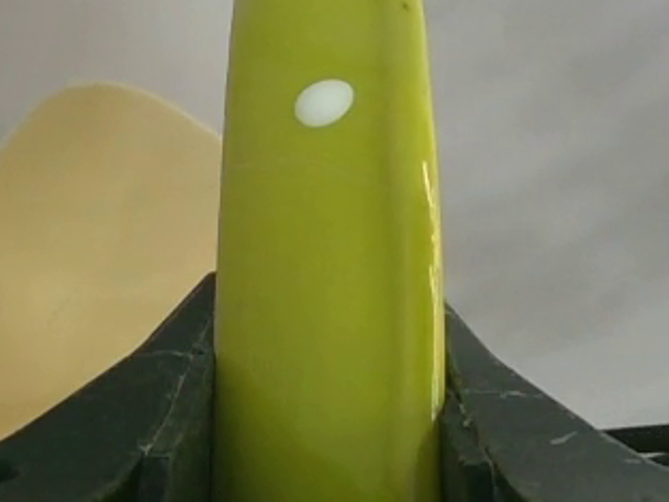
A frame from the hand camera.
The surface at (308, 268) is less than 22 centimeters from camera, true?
Yes.
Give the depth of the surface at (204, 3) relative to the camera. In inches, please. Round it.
18 inches.
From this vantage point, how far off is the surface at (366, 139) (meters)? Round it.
0.11 meters.
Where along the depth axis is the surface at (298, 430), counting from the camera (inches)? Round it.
4 inches.
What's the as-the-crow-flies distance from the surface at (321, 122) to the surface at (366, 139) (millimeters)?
6 millimeters.
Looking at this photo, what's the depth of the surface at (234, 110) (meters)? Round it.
0.12 meters.
